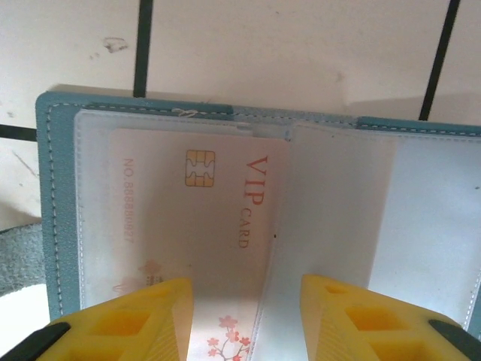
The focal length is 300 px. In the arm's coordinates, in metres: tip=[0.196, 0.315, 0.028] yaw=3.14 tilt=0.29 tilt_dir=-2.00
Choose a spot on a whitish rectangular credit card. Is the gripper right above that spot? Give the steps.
Whitish rectangular credit card: pixel (195, 226)
Where the gripper would land: (244, 284)
Offset right in the image ≈ -0.015 m
Offset up in the image ≈ 0.022 m
Image right, in the arm's axes = (cos(yaw), sin(yaw)) = (cos(3.14), sin(3.14)) = (-1.000, 0.002)
Image up, in the arm's axes = (-sin(yaw), cos(yaw)) = (-0.002, -1.000)
Move = offset right · image right + offset up · image up = -0.015 · (-1.000, 0.002) + 0.022 · (-0.002, -1.000) = (0.015, -0.022) m
Target = tip + move = (0.196, 0.315) + (0.015, -0.022) = (0.211, 0.293) m
Length of the move = √(0.015² + (-0.022)²) = 0.027 m
Lined up (within 0.02 m)? 0.027 ≥ 0.02, so no
